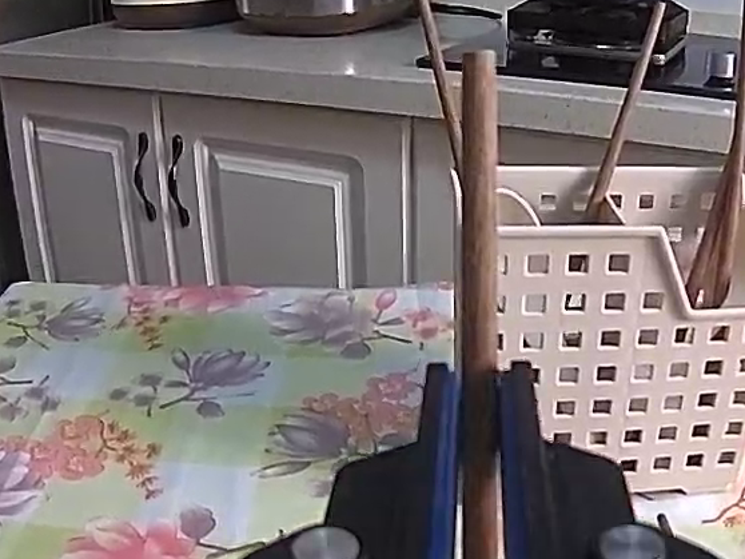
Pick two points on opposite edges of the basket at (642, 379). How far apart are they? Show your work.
True size ≈ 16.3 cm
Opposite edges: (640, 167), (640, 492)
Size in pixels = 492 − 167 = 325 px
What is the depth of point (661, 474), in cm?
38.0
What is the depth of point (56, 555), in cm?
32.0
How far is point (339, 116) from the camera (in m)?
0.96
